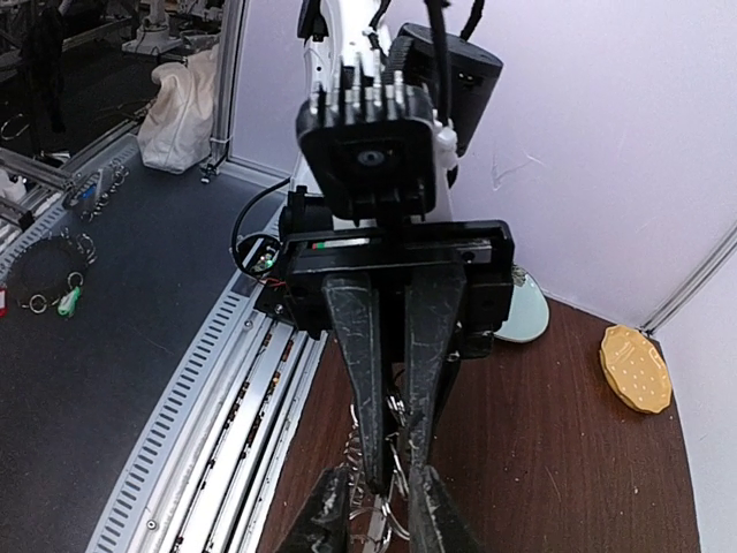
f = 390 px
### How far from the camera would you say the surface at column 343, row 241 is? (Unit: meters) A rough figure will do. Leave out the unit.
0.16

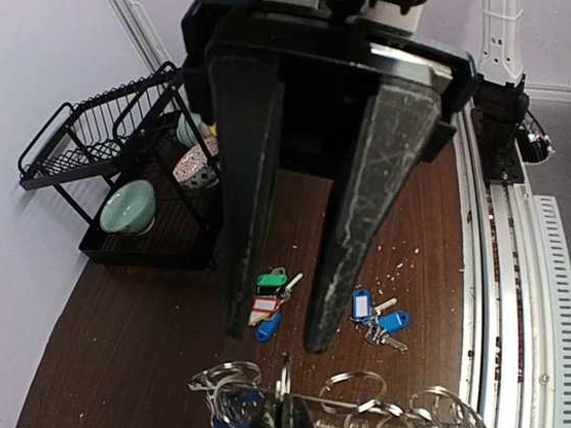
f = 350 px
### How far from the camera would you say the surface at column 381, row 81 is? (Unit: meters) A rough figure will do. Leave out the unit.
0.10

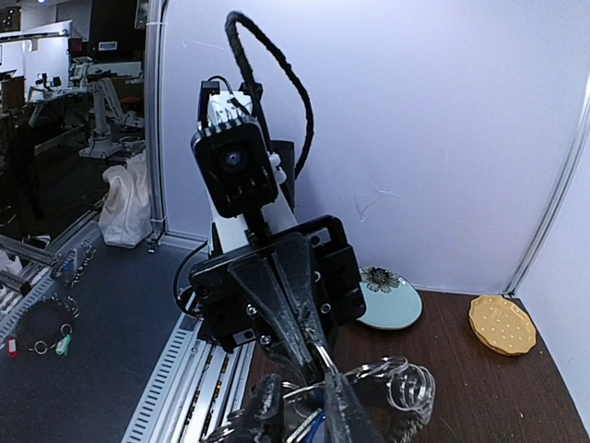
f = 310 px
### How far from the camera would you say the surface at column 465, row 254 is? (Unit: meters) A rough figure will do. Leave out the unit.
0.74

